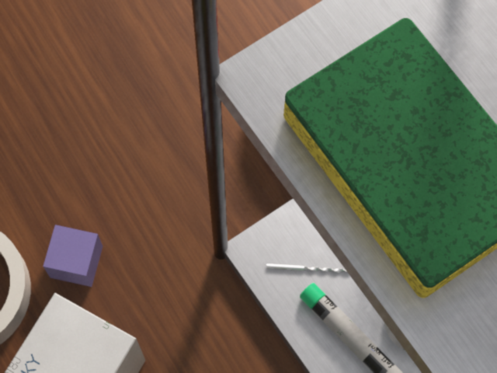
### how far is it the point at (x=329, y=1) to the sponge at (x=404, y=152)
Approx. 9.8cm

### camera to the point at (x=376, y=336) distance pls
Approx. 82.8cm

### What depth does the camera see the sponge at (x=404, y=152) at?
Approx. 52.2cm

